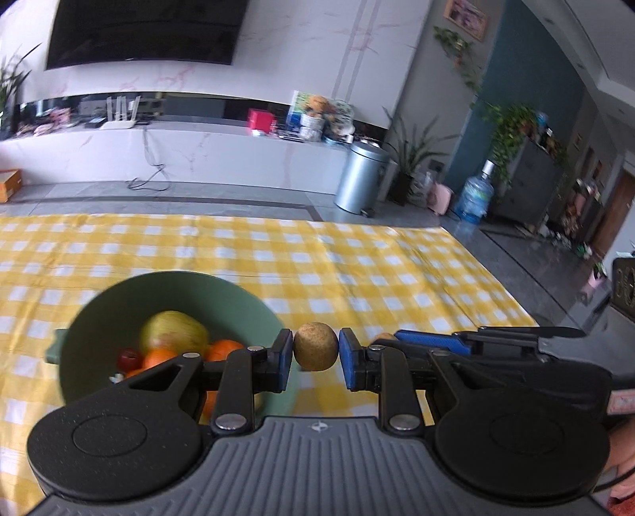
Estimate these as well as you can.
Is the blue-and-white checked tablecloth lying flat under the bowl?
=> The checked tablecloth is yellow and white, not blue and white.
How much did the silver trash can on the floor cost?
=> I can't tell what the trash can cost from this photo.
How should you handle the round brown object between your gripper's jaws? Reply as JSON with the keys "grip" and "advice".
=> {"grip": "gentle but firm", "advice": "Keep it centred between the jaws so it doesn't roll out, and lower it before letting go."}
the depth at the green bowl at pixel column 167, row 290 in centimetres? Use a full sentence.
=> The green bowl at pixel column 167, row 290 sits about 26.8cm away.
